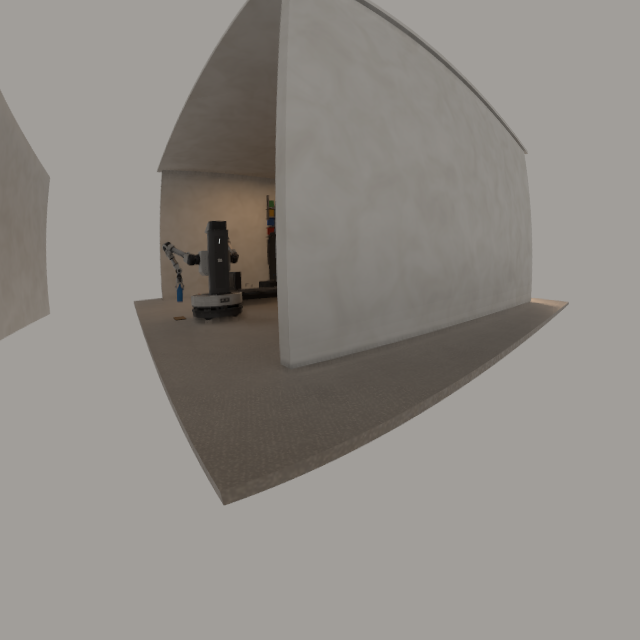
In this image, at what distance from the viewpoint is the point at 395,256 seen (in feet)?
5.985

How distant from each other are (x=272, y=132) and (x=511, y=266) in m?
4.022

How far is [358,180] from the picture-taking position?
5.123 ft

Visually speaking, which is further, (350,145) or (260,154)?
(260,154)

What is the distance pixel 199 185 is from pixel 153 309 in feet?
10.021

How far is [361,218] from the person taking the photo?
1609mm

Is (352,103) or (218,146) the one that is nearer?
(352,103)

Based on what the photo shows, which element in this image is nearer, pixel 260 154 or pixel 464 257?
pixel 464 257

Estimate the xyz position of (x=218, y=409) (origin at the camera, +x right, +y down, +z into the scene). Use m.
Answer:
(-0.369, 0.326, 1.006)

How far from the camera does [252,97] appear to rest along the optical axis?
2.877 meters

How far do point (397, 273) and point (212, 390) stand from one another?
1.314m

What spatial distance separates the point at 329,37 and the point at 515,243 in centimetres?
350.5

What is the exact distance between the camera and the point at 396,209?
1.784 m

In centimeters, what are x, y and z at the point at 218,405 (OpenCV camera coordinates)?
(-38.0, 32.0, 103.8)

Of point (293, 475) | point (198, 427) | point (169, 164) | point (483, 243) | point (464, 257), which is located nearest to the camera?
point (293, 475)

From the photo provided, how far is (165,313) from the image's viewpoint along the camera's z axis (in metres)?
3.525

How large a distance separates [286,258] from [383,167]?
3.041 feet

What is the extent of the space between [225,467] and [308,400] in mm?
469

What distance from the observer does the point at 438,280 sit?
217.7 centimetres

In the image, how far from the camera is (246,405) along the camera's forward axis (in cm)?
104.7

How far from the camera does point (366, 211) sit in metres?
1.626

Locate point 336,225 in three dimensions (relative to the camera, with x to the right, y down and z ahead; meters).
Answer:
(0.087, -0.497, 1.508)

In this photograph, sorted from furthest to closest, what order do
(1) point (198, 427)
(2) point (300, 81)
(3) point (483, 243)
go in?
(3) point (483, 243) → (2) point (300, 81) → (1) point (198, 427)
